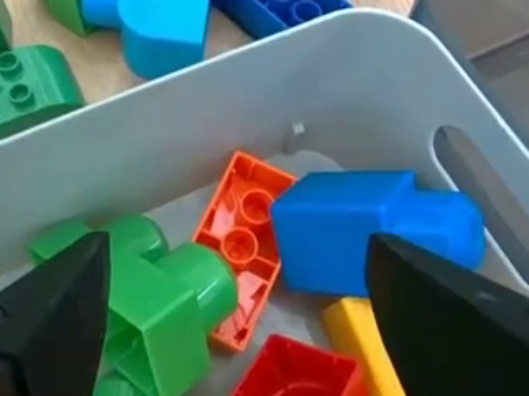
Query: In a horizontally flipped copy of this photo, which side would the red block at column 234, row 232 be on compared with the blue block at column 340, row 207, left or right?
Result: Right.
Query: If the image were rotated by 180 degrees, would the blue block at column 340, row 207 lie to the left or right of the red block at column 234, row 232?
Result: Left.
